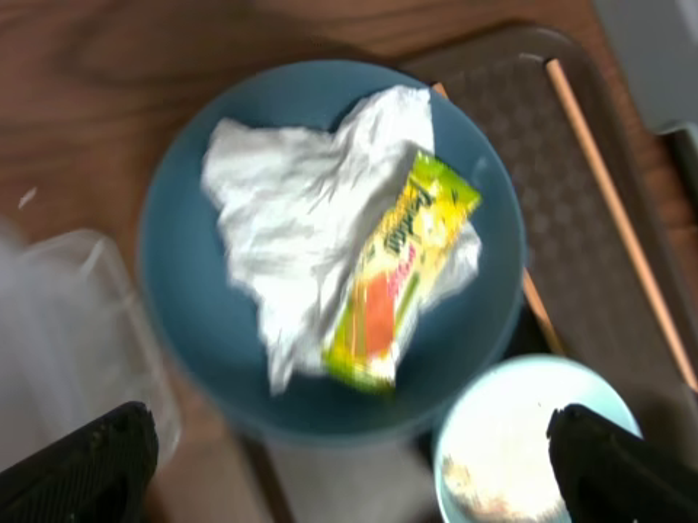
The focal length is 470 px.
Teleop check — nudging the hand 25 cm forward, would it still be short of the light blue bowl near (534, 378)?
No
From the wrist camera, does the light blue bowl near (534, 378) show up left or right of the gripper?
Right
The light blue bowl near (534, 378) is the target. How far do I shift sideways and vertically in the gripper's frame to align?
Right: 10.7 cm, down: 11.1 cm
